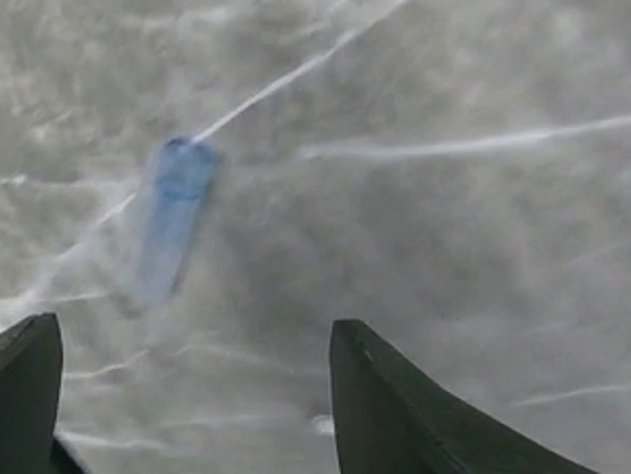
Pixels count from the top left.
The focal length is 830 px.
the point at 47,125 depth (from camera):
194 mm.
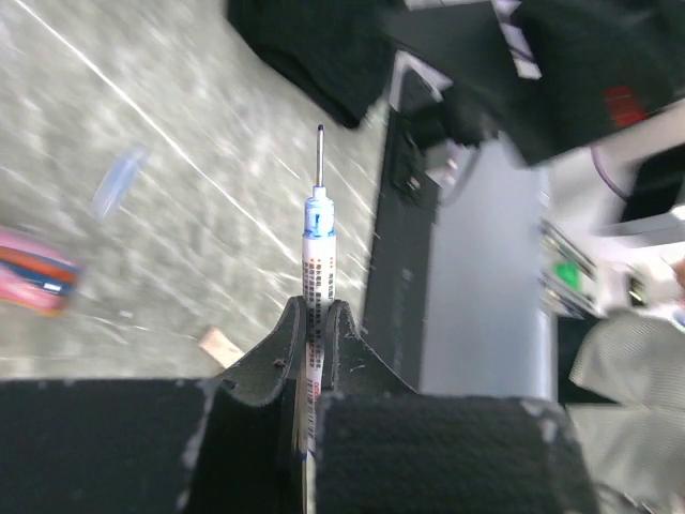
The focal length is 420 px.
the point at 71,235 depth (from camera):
307 mm.
